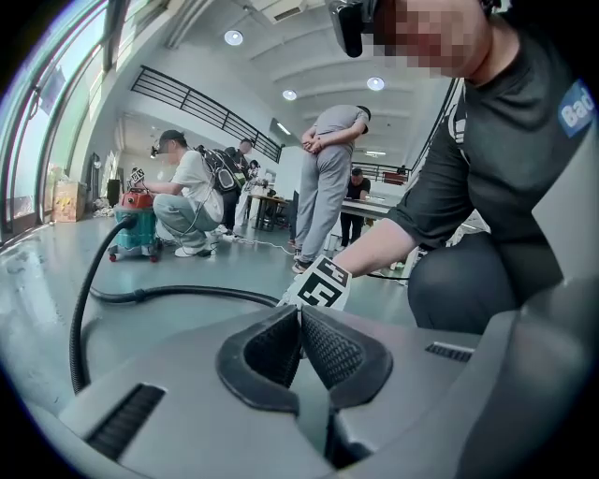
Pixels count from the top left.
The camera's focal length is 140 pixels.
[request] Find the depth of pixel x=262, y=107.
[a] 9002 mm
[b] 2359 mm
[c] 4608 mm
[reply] [c] 4608 mm
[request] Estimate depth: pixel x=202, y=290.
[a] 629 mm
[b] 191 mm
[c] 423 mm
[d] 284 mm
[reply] [a] 629 mm
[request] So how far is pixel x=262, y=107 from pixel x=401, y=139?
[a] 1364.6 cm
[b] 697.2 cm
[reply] [b] 697.2 cm
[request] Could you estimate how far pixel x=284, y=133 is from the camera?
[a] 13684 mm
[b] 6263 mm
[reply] [b] 6263 mm
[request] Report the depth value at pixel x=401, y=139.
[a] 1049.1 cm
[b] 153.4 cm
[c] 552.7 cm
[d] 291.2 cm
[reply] [c] 552.7 cm
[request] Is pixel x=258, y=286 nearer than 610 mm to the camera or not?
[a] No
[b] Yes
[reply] [a] No
